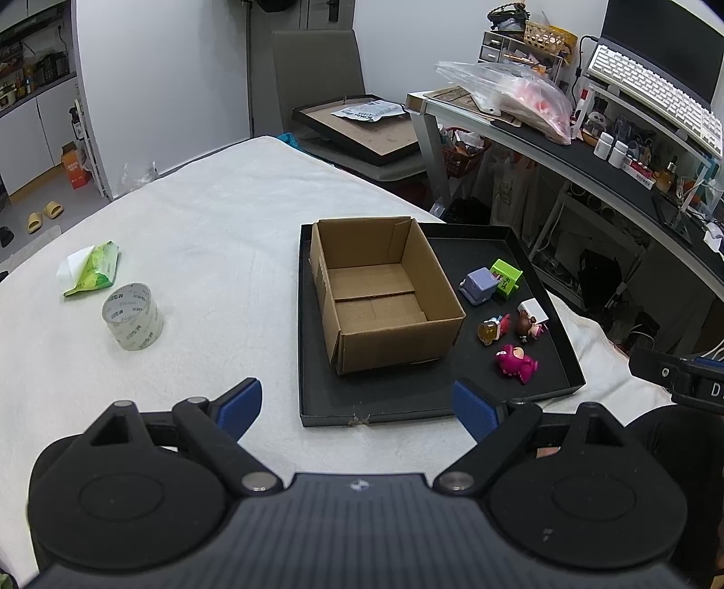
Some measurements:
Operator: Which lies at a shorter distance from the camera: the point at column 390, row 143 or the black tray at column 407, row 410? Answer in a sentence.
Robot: Of the black tray at column 407, row 410 and the point at column 390, row 143, the one nearer the lens is the black tray at column 407, row 410.
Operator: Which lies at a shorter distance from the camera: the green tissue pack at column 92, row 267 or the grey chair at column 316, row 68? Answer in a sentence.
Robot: Of the grey chair at column 316, row 68 and the green tissue pack at column 92, row 267, the one nearer the lens is the green tissue pack.
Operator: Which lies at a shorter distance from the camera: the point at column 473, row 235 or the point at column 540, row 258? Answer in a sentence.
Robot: Of the point at column 540, row 258 and the point at column 473, row 235, the one nearer the lens is the point at column 473, row 235.
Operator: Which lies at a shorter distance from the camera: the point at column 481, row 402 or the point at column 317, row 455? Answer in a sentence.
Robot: Of the point at column 317, row 455 and the point at column 481, row 402, the one nearer the lens is the point at column 481, row 402.
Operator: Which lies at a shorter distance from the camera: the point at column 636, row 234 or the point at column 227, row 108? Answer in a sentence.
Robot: Of the point at column 227, row 108 and the point at column 636, row 234, the one nearer the lens is the point at column 636, row 234.
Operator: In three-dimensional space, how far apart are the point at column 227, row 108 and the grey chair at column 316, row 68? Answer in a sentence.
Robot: The actual distance between the point at column 227, row 108 and the grey chair at column 316, row 68 is close to 0.847 m.
